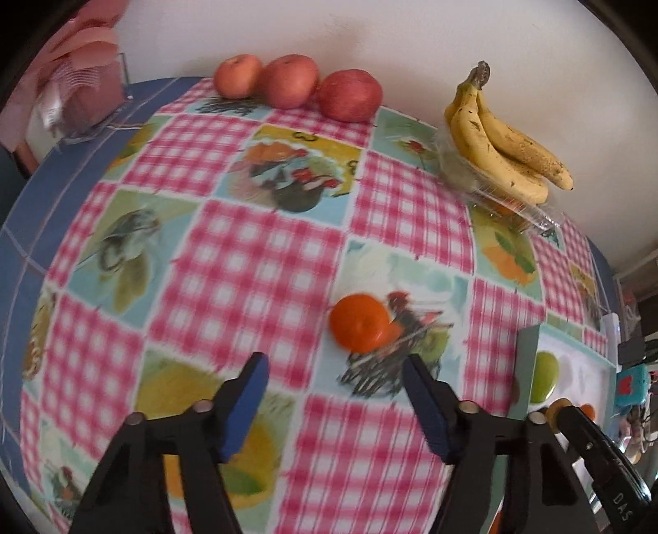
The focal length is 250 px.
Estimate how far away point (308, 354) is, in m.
0.165
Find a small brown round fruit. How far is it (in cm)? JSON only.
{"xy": [231, 84], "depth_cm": 21.9}
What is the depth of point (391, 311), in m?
0.186
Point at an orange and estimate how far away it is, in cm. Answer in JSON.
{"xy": [360, 319], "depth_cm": 14.8}
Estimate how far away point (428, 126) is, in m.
0.298
